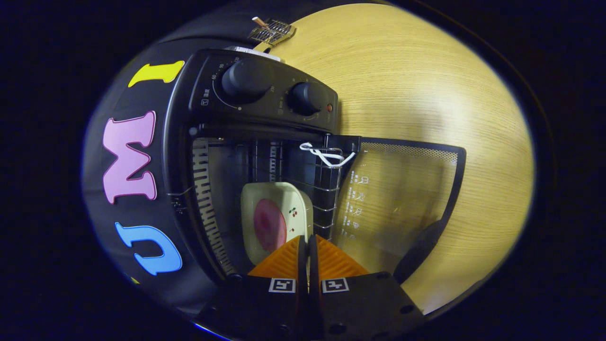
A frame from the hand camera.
Query: In this picture, how far from the camera is pixel x=315, y=252?
Result: approx. 110 millimeters
Query: Checking: how far is the cream plate near x=265, y=199 from my camera right now?
Result: approx. 202 millimeters
Query: I'd like to know which is nearer the camera: the black toaster oven near x=265, y=102 or pixel x=199, y=85.
Result: pixel x=199, y=85
